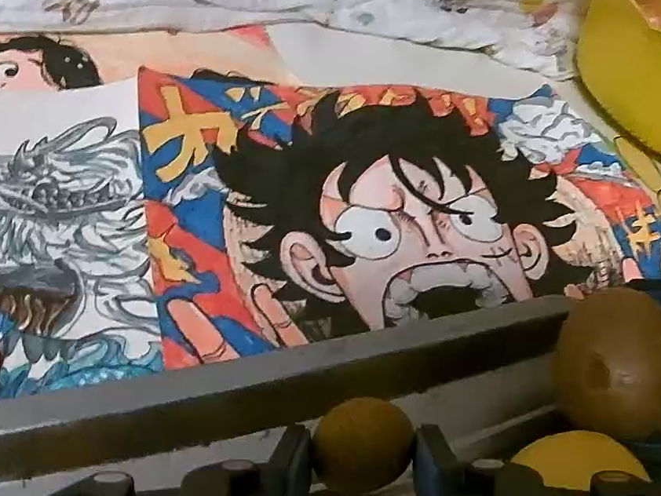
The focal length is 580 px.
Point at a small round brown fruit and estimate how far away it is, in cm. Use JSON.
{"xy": [362, 446], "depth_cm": 15.2}
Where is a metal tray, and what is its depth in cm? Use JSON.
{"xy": [231, 384], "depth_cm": 17.1}
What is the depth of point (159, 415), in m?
0.16
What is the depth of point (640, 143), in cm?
40.4
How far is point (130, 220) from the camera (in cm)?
21.0
